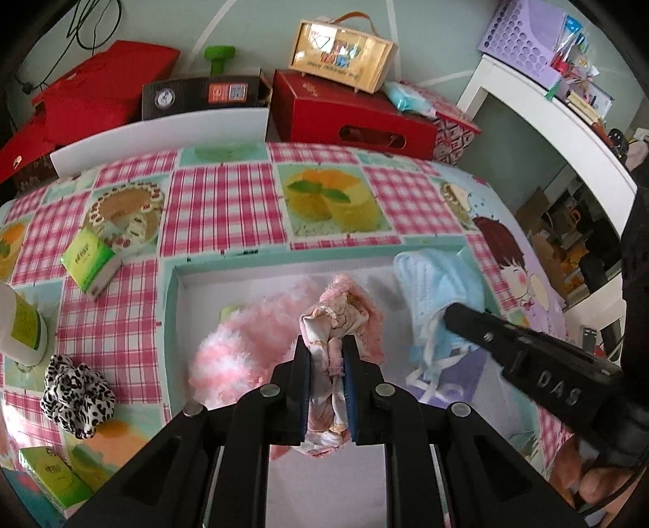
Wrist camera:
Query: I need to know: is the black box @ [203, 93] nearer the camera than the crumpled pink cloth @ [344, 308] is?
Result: no
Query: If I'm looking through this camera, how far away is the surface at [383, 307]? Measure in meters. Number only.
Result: 0.21
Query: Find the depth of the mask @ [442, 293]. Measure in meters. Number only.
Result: 0.15
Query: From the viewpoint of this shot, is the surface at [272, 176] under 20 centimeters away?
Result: no
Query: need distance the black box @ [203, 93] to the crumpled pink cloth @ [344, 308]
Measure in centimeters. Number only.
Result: 35
